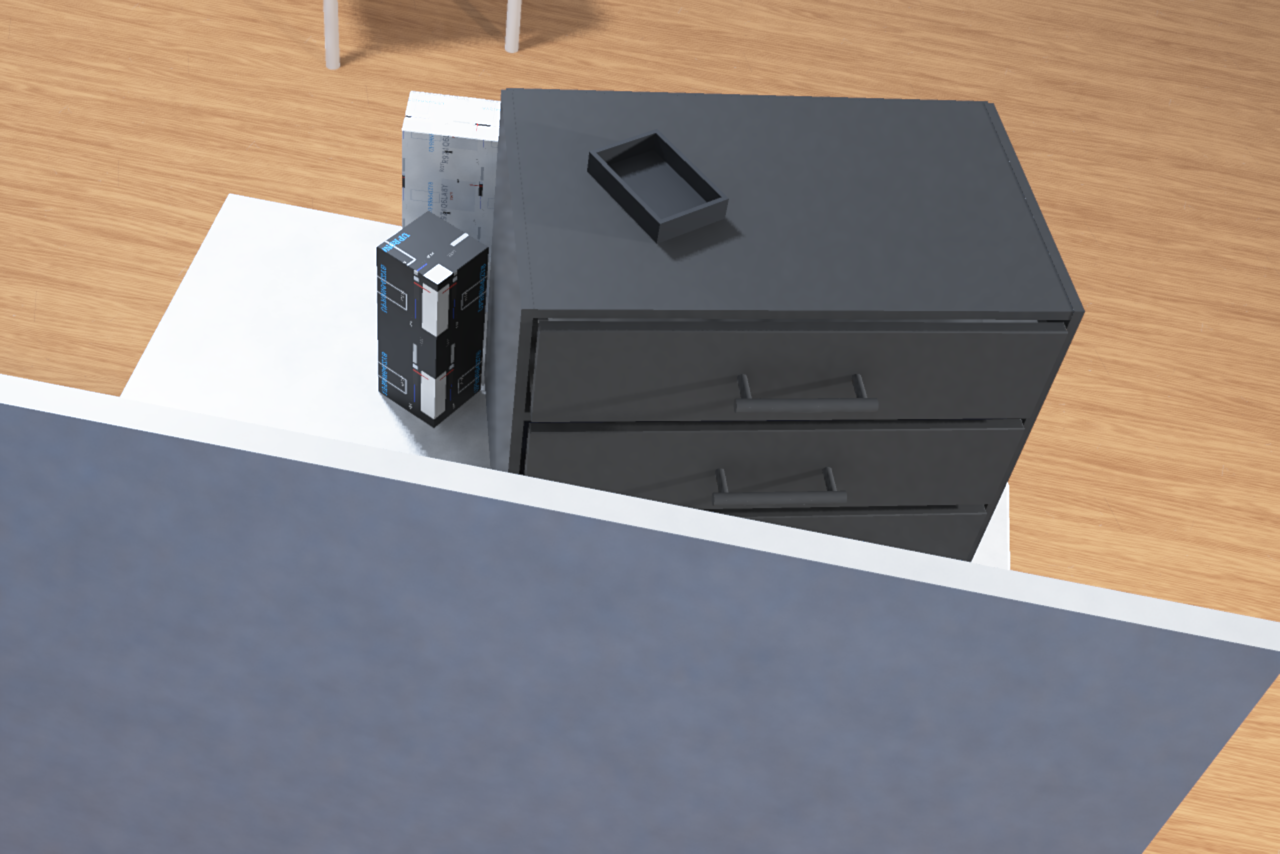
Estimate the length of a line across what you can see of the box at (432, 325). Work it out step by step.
Actual span: about 21.4 cm
Endpoints: (432, 213), (432, 427)
Span in the image = 427 - 213 = 214 px
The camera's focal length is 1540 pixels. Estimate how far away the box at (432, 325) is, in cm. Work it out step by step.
Distance = focal length * actual span / span in the image = 1540 * 21.4 / 214 = 154.0 cm
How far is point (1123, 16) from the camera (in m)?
3.651
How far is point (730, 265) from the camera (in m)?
1.199
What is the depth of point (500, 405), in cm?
135.2
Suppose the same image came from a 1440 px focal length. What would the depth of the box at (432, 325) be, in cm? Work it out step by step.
Distance = focal length * actual span / span in the image = 1440 * 21.4 / 214 = 144.0 cm
